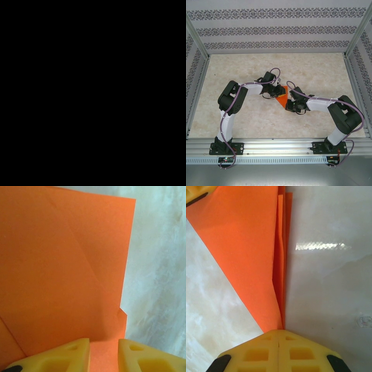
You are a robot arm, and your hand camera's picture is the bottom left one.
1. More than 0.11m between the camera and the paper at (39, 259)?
No
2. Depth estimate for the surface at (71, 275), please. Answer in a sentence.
Measured from the camera, the surface at (71, 275) is 0.08m away.
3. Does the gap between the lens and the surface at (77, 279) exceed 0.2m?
No
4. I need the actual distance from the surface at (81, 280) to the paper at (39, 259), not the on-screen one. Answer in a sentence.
Taking depth into account, the surface at (81, 280) and the paper at (39, 259) are 0.02m apart.
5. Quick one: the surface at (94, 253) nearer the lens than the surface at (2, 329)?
No
